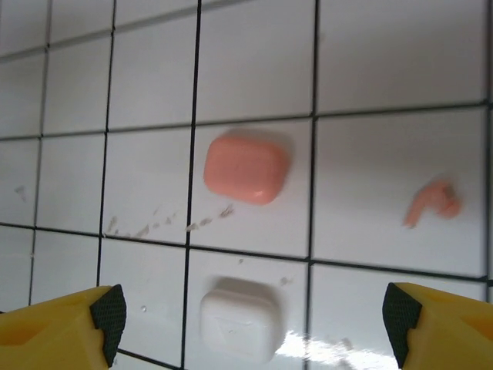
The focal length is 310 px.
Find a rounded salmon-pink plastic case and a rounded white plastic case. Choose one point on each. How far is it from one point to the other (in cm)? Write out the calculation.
Rounded salmon-pink plastic case: pixel (246, 170), depth: about 20.9 cm
Rounded white plastic case: pixel (240, 320), depth: about 22.4 cm
Offset across the image: about 11.0 cm
Depth offset = 22.4 - 20.9 = 1.5 cm
Distance = sqrt(offset across the image^2 + depth offset^2) = sqrt(11.0^2 + 1.5^2) = 11.1 cm
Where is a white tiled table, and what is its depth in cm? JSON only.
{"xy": [370, 62], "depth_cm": 19.9}
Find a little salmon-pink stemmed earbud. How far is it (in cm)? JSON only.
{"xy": [433, 202], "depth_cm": 17.7}
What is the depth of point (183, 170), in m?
0.25
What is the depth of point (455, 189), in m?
0.18
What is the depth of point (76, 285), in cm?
29.8
